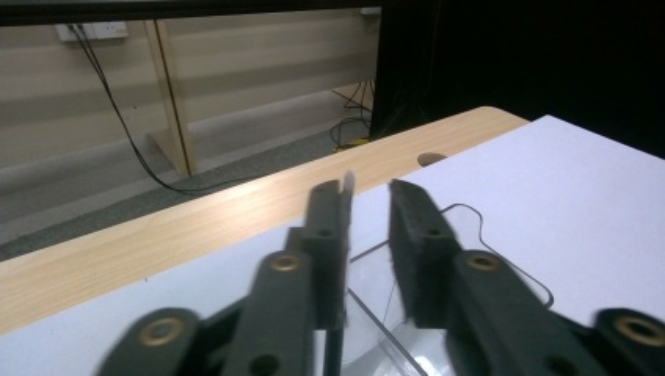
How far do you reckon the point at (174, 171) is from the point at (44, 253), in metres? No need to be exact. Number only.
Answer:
1.3
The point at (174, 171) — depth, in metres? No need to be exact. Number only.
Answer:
1.5
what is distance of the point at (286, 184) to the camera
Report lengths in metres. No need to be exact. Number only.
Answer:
0.4
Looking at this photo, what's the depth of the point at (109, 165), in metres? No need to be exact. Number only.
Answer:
1.4
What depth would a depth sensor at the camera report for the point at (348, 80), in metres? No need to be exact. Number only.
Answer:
1.8
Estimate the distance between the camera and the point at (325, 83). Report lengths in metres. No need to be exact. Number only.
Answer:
1.7
